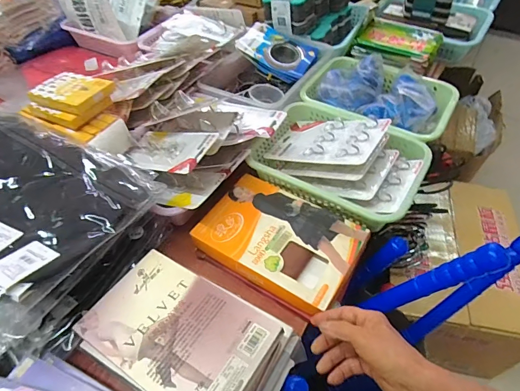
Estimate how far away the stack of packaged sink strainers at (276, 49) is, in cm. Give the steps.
Edges: (239, 37), (308, 69)
Physical size ≈ 19.3 cm
Size in the image = √((308 - 239)² + (69 - 37)²) = 76 px
Focal length ≈ 360 px
Distance = focal length × physical size / size in the image = 360 × 19.3 / 76 = 91.4 cm
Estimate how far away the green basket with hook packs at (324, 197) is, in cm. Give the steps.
Edges: (259, 140), (408, 211)
Physical size ≈ 31.0 cm
Size in the image = √((408 - 259)² + (211 - 140)²) = 165 px
Distance = focal length × physical size / size in the image = 360 × 31.0 / 165 = 67.6 cm
